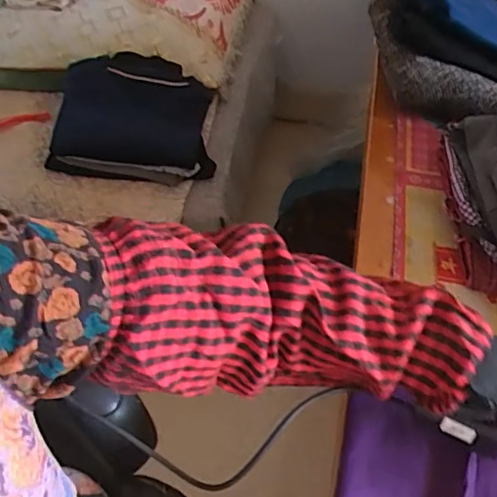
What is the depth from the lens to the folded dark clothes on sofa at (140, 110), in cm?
100.9
